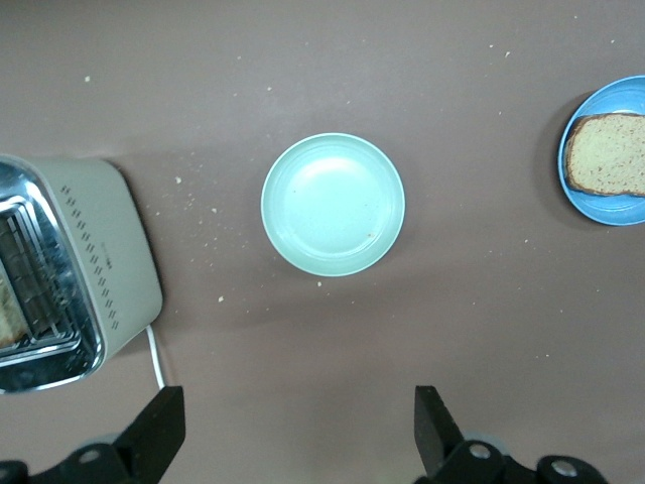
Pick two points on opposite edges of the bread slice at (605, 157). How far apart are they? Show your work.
Actual size ≈ 10.8 cm
Edge pixels: (605, 114), (605, 195)
Size in the image = 195 − 114 = 81 px
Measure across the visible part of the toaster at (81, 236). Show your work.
Actual size ≈ 25.5 cm
Edge pixels: (81, 159), (81, 378)
Size in the image = 378 − 159 = 219 px
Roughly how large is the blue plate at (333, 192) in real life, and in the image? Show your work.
Actual size ≈ 19.9 cm
Edge pixels: (261, 204), (404, 204)
Size in the image = 404 − 261 = 143 px
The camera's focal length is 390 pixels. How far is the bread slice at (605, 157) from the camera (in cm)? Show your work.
Depth = focal length × actual size ÷ size in the image = 390 × 10.8 ÷ 81 = 52.0 cm
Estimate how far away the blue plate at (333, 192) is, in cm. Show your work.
Depth = focal length × actual size ÷ size in the image = 390 × 19.9 ÷ 143 = 54.3 cm
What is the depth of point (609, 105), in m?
0.53
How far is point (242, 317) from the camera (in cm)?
59.9
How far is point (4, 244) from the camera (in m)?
0.40
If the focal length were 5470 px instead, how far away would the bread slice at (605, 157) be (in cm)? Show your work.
Depth = focal length × actual size ÷ size in the image = 5470 × 10.8 ÷ 81 = 729.3 cm
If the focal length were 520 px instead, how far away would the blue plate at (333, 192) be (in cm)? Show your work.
Depth = focal length × actual size ÷ size in the image = 520 × 19.9 ÷ 143 = 72.4 cm
